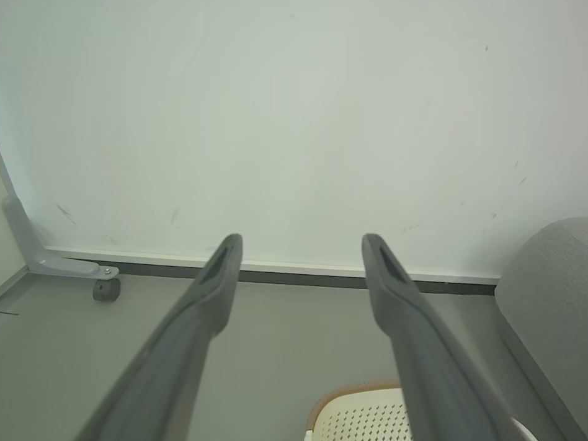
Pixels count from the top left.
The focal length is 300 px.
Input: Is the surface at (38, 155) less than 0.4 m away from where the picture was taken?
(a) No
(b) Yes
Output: (a)
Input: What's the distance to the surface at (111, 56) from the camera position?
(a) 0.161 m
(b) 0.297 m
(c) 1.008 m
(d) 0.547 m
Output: (d)
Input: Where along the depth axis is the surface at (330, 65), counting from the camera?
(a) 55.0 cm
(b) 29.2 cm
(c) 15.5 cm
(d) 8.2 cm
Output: (a)
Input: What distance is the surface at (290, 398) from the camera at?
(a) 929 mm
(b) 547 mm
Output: (b)
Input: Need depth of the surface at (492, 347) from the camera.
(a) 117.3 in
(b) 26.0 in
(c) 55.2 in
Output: (b)
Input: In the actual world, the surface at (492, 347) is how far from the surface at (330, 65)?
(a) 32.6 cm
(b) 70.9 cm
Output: (b)
